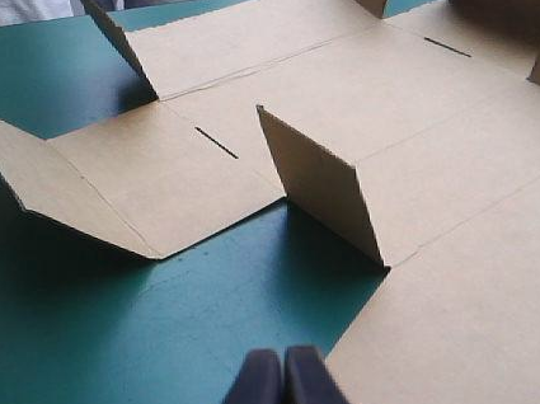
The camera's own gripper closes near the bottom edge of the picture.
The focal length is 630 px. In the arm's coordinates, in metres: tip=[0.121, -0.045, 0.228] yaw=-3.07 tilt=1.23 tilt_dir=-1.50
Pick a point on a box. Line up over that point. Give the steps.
Box: at (484, 273)
Going straight down, the gripper lands: below the image
Offset right in the image ≈ 0.126 m
Offset up in the image ≈ 0.200 m
Image right, in the arm's axes = (cos(yaw), sin(yaw)) = (cos(-3.07), sin(-3.07)) = (-0.997, -0.072)
Image up, in the arm's axes = (-sin(yaw), cos(yaw)) = (0.072, -0.997)
Move = offset right × image right + offset up × image up = 0.126 × (-0.997, -0.072) + 0.200 × (0.072, -0.997) = (-0.111, -0.208) m
Goal = tip + move = (0.121, -0.045) + (-0.111, -0.208) = (0.010, -0.253) m
Length of the move = √((-0.111)² + (-0.208)²) = 0.236 m
Already lined up (within 0.02 m)? 0.236 ≥ 0.02, so no
